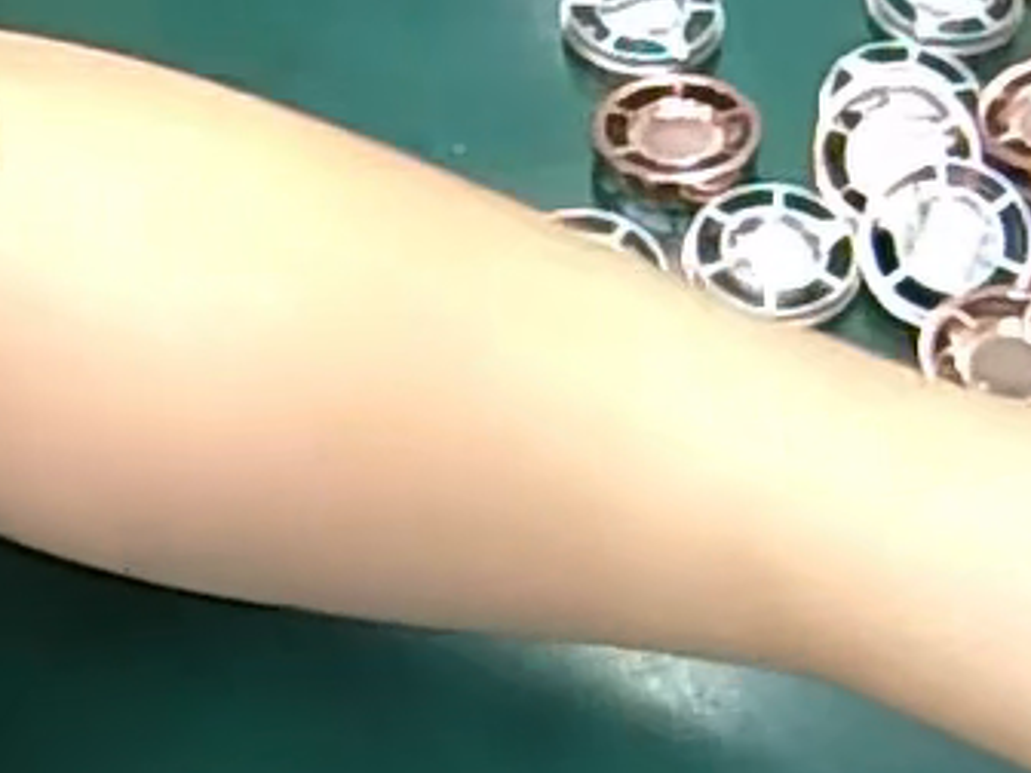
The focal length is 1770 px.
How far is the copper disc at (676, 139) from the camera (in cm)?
41.8
